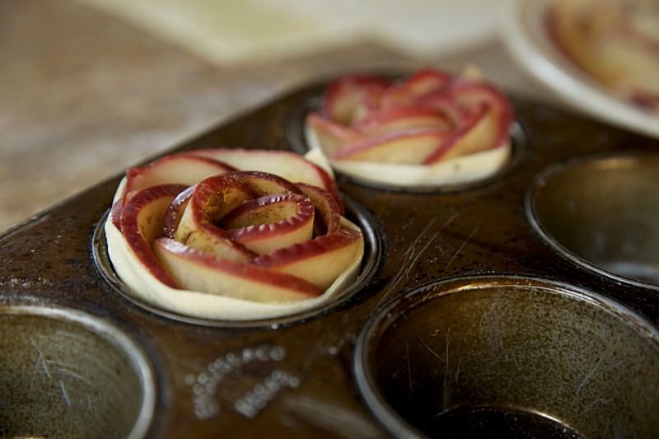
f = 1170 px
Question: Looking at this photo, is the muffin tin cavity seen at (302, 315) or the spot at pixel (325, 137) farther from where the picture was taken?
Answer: The spot at pixel (325, 137)

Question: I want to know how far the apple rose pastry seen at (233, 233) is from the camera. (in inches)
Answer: 11.5 inches

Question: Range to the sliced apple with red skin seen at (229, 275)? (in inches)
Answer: 11.1 inches

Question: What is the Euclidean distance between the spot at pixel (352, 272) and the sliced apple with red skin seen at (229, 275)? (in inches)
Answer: 1.4 inches

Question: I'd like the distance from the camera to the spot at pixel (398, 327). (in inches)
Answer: 11.5 inches

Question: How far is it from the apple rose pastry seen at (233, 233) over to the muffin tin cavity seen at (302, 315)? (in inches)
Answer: 1.1 inches

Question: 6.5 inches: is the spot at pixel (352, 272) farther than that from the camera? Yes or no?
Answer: Yes

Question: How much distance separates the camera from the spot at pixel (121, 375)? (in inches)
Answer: 10.9 inches

